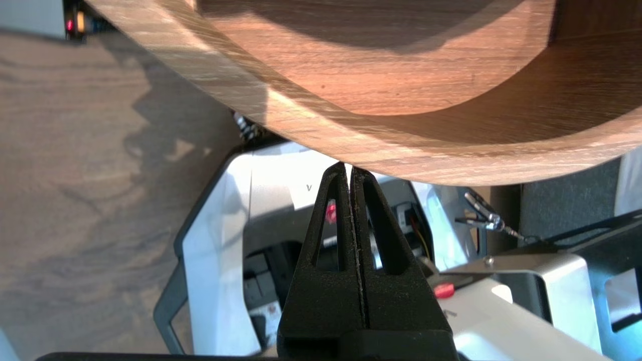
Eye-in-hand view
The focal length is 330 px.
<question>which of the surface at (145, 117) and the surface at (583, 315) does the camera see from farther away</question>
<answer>the surface at (145, 117)</answer>
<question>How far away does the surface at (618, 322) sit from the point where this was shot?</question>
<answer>33.3 cm</answer>
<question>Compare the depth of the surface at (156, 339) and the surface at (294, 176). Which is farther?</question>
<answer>the surface at (156, 339)</answer>
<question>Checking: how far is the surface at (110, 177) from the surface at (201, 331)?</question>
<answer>35.7 cm</answer>
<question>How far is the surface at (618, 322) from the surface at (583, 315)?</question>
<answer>6.4 cm</answer>
